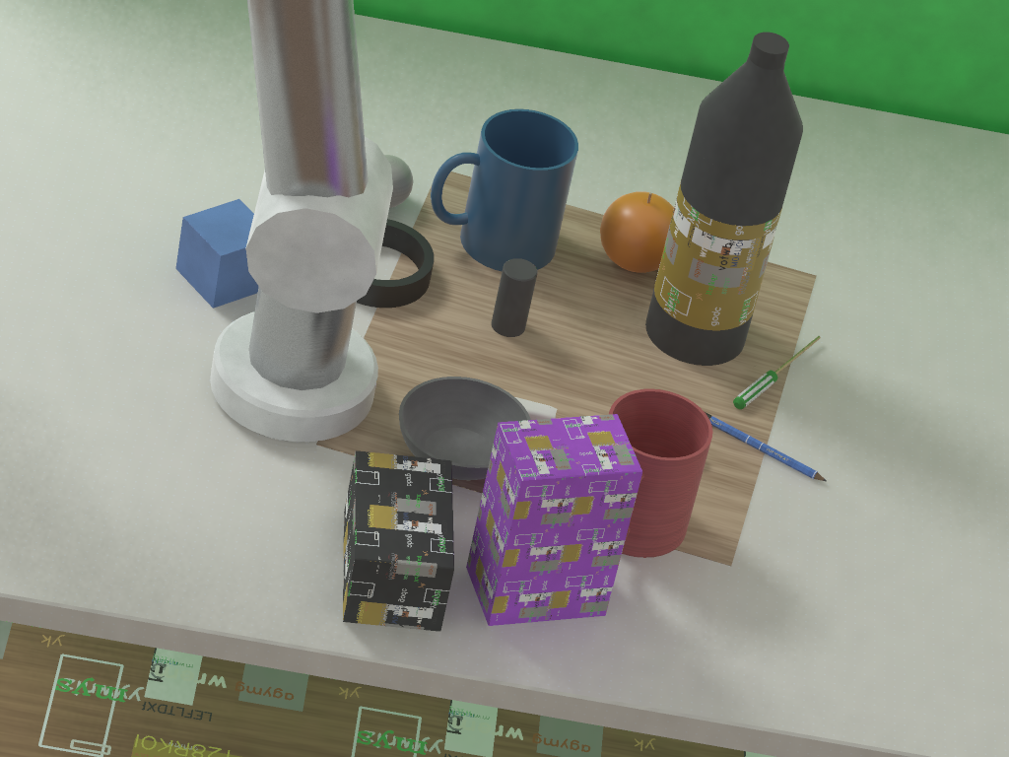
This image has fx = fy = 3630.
How far into the scene is the box located at [398, 541], counting from the camera? Report lengths in meters. Roughly is fine. Answer in a sentence.
Answer: Looking through the camera, the box located at [398, 541] is about 2.8m away.
I want to know how far the screwdriver located at [765, 381] is from the camera. Report lengths in meters. Roughly is fine. Answer in a sentence.
Answer: Seen from the camera, the screwdriver located at [765, 381] lies at a depth of 3.1m.
distance the pencil located at [765, 448] and the box located at [398, 541]
Report lengths in meters. Roughly is fine. Answer in a sentence.
Answer: The distance separating the pencil located at [765, 448] and the box located at [398, 541] is roughly 0.4m.
Looking at this photo, what's the depth of the pencil located at [765, 448]? Report lengths in meters. Roughly is fine. Answer in a sentence.
Answer: From the lens, the pencil located at [765, 448] is about 3.0m away.
What depth does the camera see point [352, 519] at? Report lengths in meters. Roughly is fine. Tell me briefly.
Answer: Point [352, 519] sits 2.8m from the camera.
What's the 3D distance the screwdriver located at [765, 381] to the mug located at [664, 464]? Report lengths in meters. Roughly is fine. Answer in a sentence.
Answer: The actual distance between the screwdriver located at [765, 381] and the mug located at [664, 464] is close to 0.3m.
